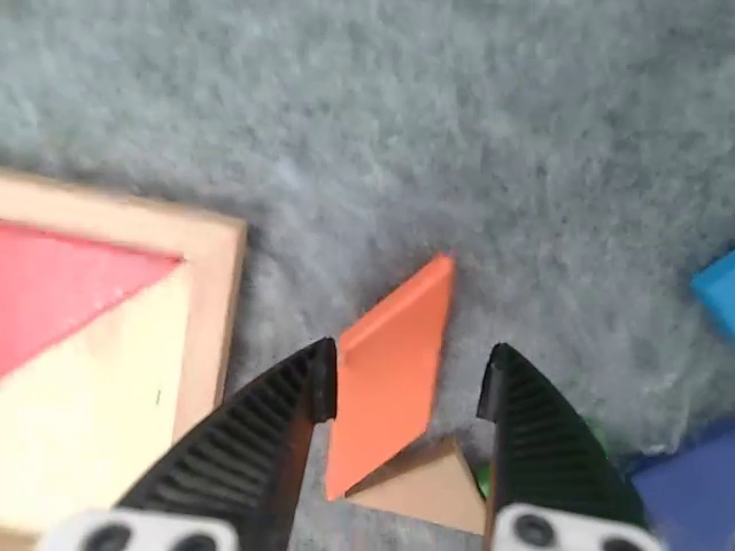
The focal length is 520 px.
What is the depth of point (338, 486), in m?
0.140
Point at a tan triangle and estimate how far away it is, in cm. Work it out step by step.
Position in the image: (427, 484)
Edges: (414, 517), (431, 447)
Span in the image = sqrt((431 - 414)^2 + (517 - 447)^2) = 72 px
Actual span ≈ 2.1 cm
Distance from the camera = focal length * actual span / span in the image = 520 * 2.1 / 72 = 15.2 cm
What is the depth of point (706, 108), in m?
0.123
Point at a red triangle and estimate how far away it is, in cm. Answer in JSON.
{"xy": [60, 281], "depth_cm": 12.7}
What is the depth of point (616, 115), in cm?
12.4
